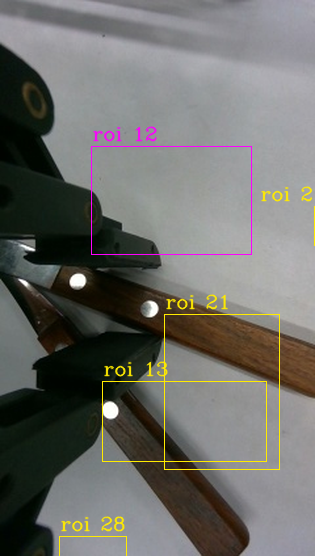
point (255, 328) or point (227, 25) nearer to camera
point (255, 328)
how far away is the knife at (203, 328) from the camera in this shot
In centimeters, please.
8.6 centimeters
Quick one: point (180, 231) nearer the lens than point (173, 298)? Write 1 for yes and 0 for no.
0
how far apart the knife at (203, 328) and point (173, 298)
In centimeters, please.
1.3 centimeters
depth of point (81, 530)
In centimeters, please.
10.8 centimeters
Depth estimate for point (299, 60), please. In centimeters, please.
10.6 centimeters
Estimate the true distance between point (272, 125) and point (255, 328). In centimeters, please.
7.7 centimeters
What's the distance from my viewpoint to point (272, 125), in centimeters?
10.6 centimeters
